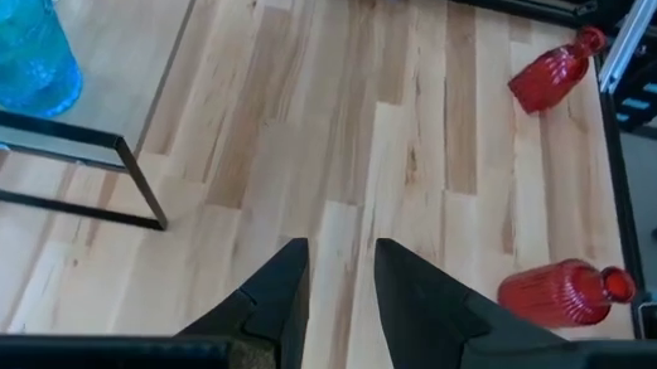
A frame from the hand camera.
Quick check: the red vase at pixel (547, 79) wider than 10 cm?
=> no
